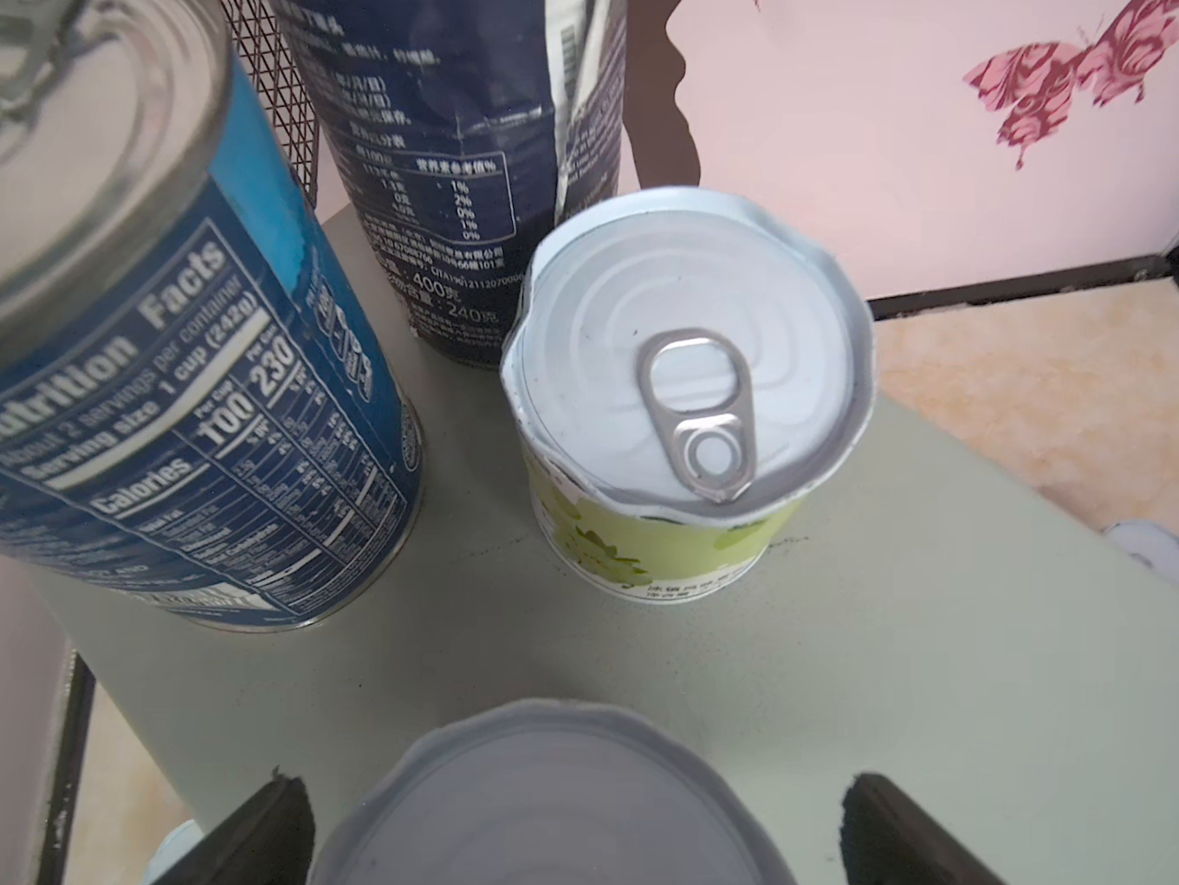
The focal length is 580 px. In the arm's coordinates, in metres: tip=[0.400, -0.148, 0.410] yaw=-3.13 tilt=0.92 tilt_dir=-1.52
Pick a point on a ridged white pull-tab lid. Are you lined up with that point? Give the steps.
Ridged white pull-tab lid: at (540, 870)
Where the gripper would land if lowered straight down: (565, 818)
Gap right in the image ≈ -0.003 m
Gap up in the image ≈ -0.006 m
Image right, in the arm's axes = (cos(yaw), sin(yaw)) = (cos(-3.13), sin(-3.13)) = (-1.000, -0.012)
Image up, in the arm's axes = (-sin(yaw), cos(yaw)) = (0.012, -1.000)
Move = gap right * image right + gap up * image up = -0.003 * (-1.000, -0.012) + (-0.006) * (0.012, -1.000) = (0.003, 0.006) m
Target = tip + move = (0.400, -0.148) + (0.003, 0.006) = (0.403, -0.142) m
Distance to move = sqrt(0.003^2 + 0.006^2) = 0.007 m
Lined up (within 0.02 m)? 0.007 < 0.02, so yes
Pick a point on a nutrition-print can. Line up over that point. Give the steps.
Nutrition-print can: at (89, 393)
Where the gripper would land if lowered straight down: (565, 818)
Gap right in the image ≈ -0.055 m
Gap up in the image ≈ 0.046 m
Image right, in the arm's axes = (cos(yaw), sin(yaw)) = (cos(-3.13), sin(-3.13)) = (-1.000, -0.012)
Image up, in the arm's axes = (-sin(yaw), cos(yaw)) = (0.012, -1.000)
Move = gap right * image right + gap up * image up = -0.055 * (-1.000, -0.012) + 0.046 * (0.012, -1.000) = (0.056, -0.045) m
Target = tip + move = (0.400, -0.148) + (0.056, -0.045) = (0.456, -0.193) m
Distance to move = sqrt(0.056^2 + (-0.045)^2) = 0.072 m
Lined up before moving (within 0.02 m)? 0.072 >= 0.02, so no
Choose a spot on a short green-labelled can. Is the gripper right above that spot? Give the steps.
Short green-labelled can: at (683, 393)
Where the gripper would land if lowered straight down: (565, 818)
Gap right in the image ≈ 0.025 m
Gap up in the image ≈ 0.069 m
Image right, in the arm's axes = (cos(yaw), sin(yaw)) = (cos(-3.13), sin(-3.13)) = (-1.000, -0.012)
Image up, in the arm's axes = (-sin(yaw), cos(yaw)) = (0.012, -1.000)
Move = gap right * image right + gap up * image up = 0.025 * (-1.000, -0.012) + 0.069 * (0.012, -1.000) = (-0.024, -0.069) m
Target = tip + move = (0.400, -0.148) + (-0.024, -0.069) = (0.376, -0.217) m
Distance to move = sqrt((-0.024)^2 + (-0.069)^2) = 0.073 m
Lined up (within 0.02 m)? 0.073 >= 0.02, so no
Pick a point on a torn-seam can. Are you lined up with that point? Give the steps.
Torn-seam can: at (466, 168)
Where the gripper would land if lowered straight down: (565, 818)
Gap right in the image ≈ -0.018 m
Gap up in the image ≈ 0.111 m
Image right, in the arm's axes = (cos(yaw), sin(yaw)) = (cos(-3.13), sin(-3.13)) = (-1.000, -0.012)
Image up, in the arm's axes = (-sin(yaw), cos(yaw)) = (0.012, -1.000)
Move = gap right * image right + gap up * image up = -0.018 * (-1.000, -0.012) + 0.111 * (0.012, -1.000) = (0.019, -0.111) m
Target = tip + move = (0.400, -0.148) + (0.019, -0.111) = (0.419, -0.259) m
Distance to move = sqrt(0.019^2 + (-0.111)^2) = 0.113 m
Lined up (within 0.02 m)? 0.113 >= 0.02, so no
